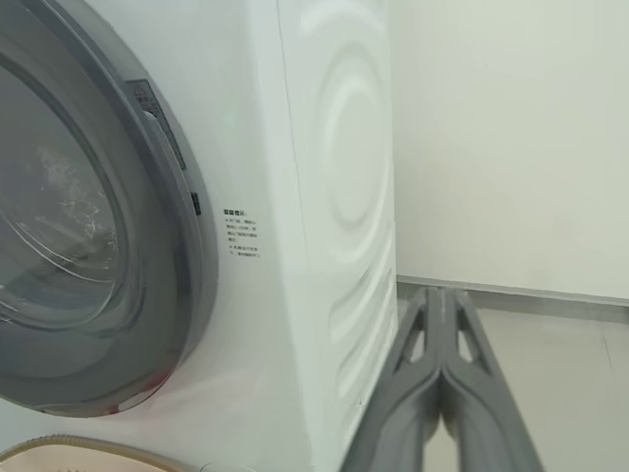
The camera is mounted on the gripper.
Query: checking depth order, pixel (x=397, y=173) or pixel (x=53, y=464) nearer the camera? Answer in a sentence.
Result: That's pixel (x=53, y=464).
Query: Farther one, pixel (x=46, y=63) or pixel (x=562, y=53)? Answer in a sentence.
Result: Pixel (x=562, y=53) sits farther back.
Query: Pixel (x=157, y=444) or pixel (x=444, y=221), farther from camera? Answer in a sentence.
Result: The farther one is pixel (x=444, y=221).
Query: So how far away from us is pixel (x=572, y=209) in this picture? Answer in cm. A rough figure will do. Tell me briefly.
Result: Approximately 84 cm.
